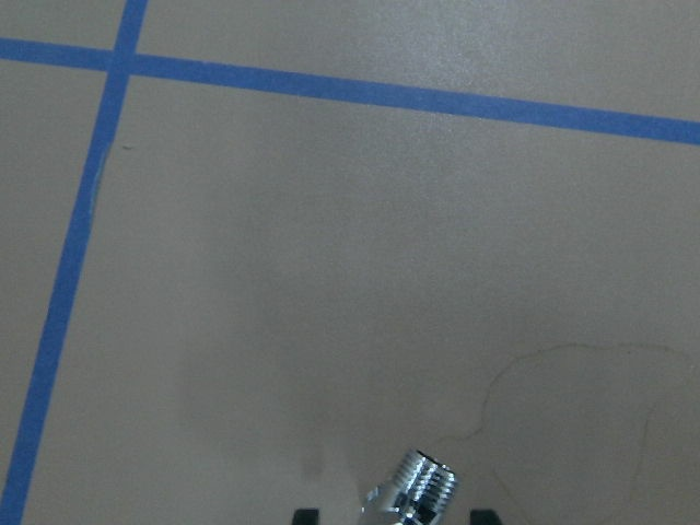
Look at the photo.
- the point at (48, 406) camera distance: 20.1 cm
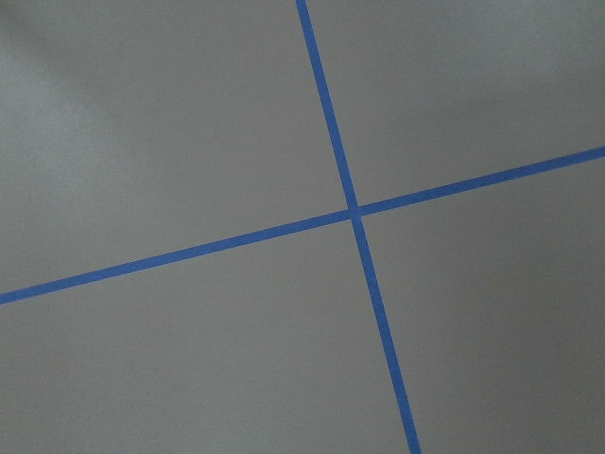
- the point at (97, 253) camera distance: 44.0 cm
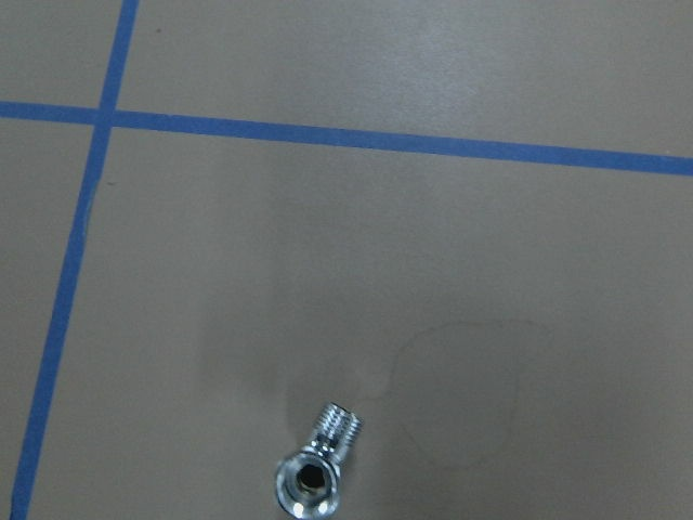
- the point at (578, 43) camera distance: 28.0 cm
